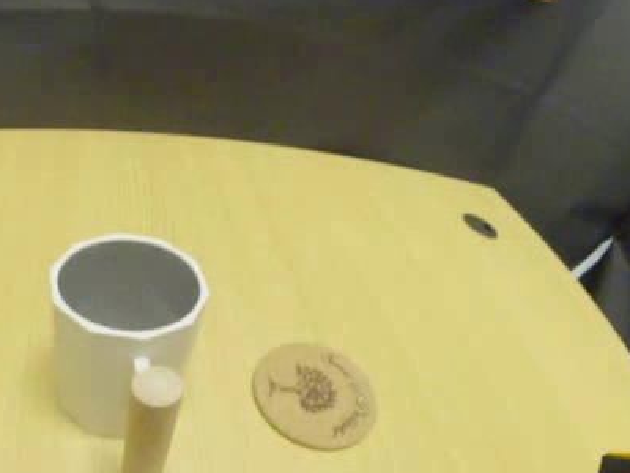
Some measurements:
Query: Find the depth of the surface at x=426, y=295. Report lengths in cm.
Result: 54.6 centimeters
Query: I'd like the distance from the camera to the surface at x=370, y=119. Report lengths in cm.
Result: 70.8 centimeters
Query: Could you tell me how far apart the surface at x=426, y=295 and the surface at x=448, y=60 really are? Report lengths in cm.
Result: 39.1 centimeters
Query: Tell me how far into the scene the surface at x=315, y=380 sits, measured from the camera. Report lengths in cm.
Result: 37.7 centimeters
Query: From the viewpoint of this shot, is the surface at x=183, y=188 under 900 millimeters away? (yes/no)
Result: Yes
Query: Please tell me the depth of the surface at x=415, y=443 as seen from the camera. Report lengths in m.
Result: 0.358 meters
